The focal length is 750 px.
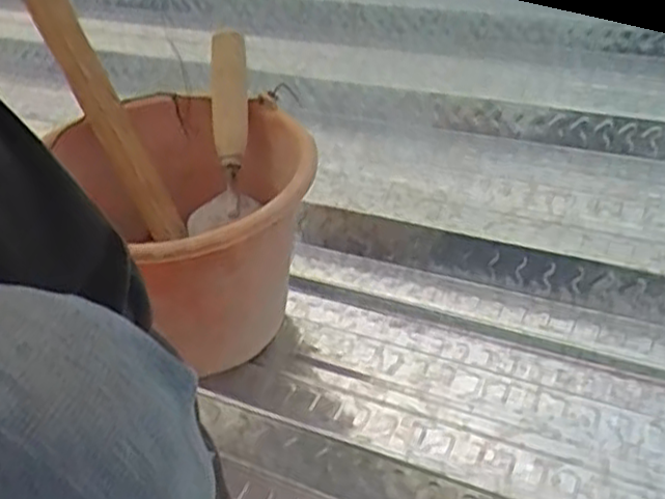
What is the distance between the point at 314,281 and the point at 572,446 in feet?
1.21

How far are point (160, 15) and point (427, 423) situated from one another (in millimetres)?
1356

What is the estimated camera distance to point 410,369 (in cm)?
70.0

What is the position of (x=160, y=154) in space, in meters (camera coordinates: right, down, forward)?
(-0.185, -0.103, 0.808)

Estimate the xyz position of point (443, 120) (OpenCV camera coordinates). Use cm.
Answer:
(16.9, -19.6, 115.3)

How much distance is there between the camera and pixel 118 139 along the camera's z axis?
0.73m

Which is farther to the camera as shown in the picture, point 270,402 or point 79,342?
point 270,402

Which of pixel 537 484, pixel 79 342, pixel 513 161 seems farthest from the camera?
pixel 513 161

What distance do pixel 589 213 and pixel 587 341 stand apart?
6.21 inches

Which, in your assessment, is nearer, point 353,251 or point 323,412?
point 323,412

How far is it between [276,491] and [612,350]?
0.37m

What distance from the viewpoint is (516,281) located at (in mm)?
848

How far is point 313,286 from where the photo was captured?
0.88m

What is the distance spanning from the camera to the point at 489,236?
2.812ft

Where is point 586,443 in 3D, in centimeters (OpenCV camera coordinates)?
(21.0, 16.0, 62.3)

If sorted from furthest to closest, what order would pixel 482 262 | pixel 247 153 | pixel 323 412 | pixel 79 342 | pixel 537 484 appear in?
pixel 482 262
pixel 247 153
pixel 323 412
pixel 537 484
pixel 79 342

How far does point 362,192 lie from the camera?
98.0 cm

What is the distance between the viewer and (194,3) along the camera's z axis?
1.70 m

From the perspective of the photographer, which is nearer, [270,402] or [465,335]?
[270,402]

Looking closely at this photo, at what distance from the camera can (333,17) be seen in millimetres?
1735

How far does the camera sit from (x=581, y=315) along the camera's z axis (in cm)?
81.1

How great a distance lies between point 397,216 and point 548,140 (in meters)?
0.32

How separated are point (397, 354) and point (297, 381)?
10.0 cm
